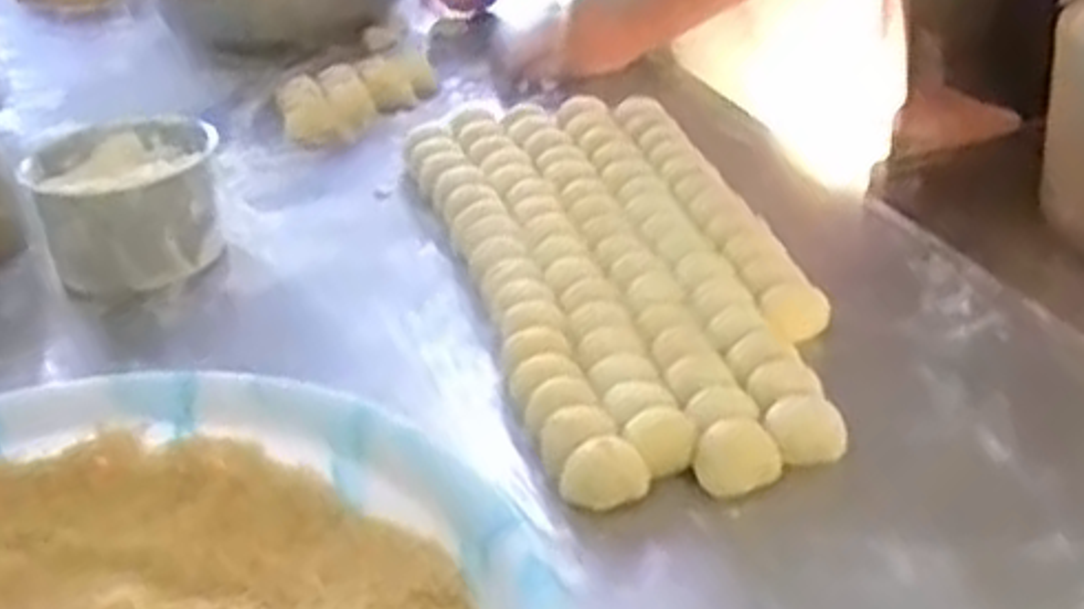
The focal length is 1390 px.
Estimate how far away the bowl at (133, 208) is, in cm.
105.2
